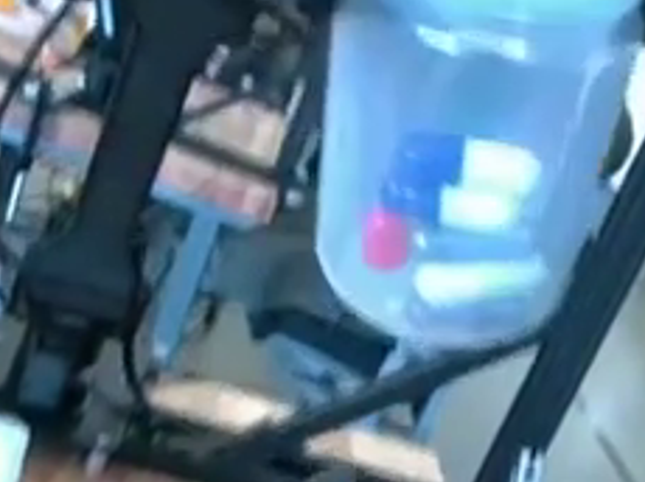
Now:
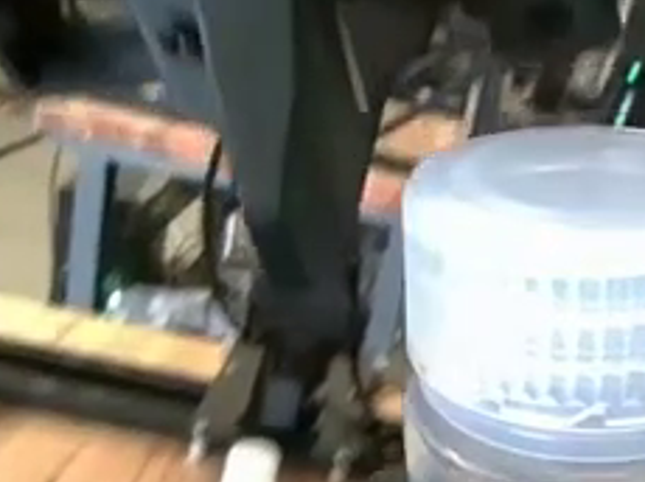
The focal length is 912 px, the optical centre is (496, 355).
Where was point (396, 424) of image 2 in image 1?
[172, 414]
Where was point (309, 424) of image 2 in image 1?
[73, 406]
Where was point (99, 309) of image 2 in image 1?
out of view
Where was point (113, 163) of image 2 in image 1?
out of view
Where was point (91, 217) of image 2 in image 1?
out of view
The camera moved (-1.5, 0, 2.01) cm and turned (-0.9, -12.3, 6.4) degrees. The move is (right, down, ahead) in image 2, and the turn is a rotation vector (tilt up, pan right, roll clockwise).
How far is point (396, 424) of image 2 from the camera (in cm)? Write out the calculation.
In image 1: (172, 414)
Lens distortion: small
With the camera's turn undone = (172, 414) rotated by (0.9, 12.3, -6.4) degrees = (387, 420)
Parallax in x = 387 - 396 = -9 px, too small to triangulate
Depth: about 74.1 cm
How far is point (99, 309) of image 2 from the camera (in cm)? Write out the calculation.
In image 1: out of view, so can't triangulate
Depth: about 185.9 cm
